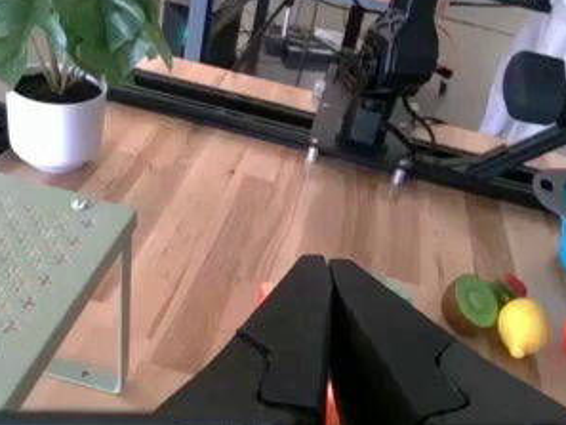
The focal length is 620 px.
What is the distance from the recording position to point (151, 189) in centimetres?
64.2

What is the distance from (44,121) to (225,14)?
6.056 feet

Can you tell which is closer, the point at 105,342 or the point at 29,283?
the point at 29,283

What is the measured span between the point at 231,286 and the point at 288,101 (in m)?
0.41

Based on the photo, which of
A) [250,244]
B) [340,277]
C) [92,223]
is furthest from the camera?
[250,244]

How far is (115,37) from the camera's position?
51.0 centimetres

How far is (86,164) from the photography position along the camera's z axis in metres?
0.66

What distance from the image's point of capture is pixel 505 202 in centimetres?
76.0

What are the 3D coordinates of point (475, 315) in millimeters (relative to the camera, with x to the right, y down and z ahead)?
(163, 87, 530)

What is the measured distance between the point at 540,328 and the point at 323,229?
22.5 centimetres

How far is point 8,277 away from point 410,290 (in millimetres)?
388

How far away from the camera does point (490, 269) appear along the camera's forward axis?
2.092 ft

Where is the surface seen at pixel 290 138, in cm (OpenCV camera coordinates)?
(0.9, -9.4, 77.3)

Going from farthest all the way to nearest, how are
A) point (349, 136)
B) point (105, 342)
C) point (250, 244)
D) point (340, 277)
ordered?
point (349, 136), point (250, 244), point (105, 342), point (340, 277)

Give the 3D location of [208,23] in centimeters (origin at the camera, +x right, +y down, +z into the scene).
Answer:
(-23.1, -58.5, 188.3)

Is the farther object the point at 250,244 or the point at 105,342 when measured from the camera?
the point at 250,244

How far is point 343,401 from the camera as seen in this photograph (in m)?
0.09

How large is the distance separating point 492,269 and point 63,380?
0.43 metres

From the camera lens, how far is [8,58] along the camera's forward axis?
500 mm

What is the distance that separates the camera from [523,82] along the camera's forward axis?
0.48m

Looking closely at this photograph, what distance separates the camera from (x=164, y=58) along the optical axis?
56.0 cm

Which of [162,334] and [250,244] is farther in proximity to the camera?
[250,244]
